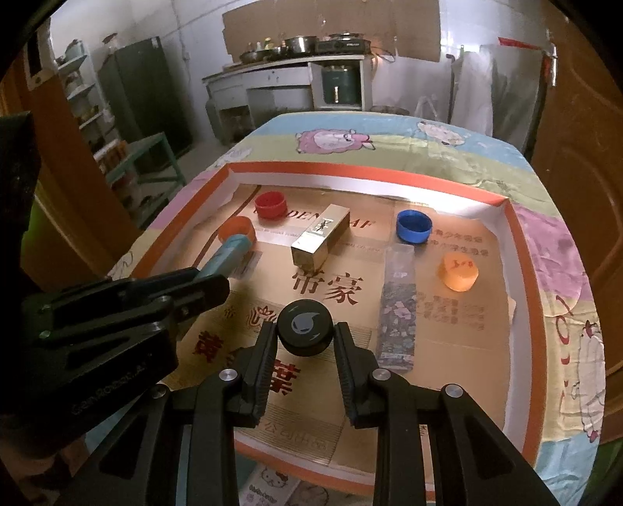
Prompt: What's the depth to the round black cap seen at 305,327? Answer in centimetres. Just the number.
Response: 11.9

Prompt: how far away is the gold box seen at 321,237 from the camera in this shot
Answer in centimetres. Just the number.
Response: 16.3

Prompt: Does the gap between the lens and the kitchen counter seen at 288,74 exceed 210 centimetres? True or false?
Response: false

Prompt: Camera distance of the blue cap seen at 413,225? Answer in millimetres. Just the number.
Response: 179

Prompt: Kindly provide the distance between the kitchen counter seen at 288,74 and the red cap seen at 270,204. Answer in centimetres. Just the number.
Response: 150.8

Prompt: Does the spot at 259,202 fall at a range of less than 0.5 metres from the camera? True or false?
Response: true

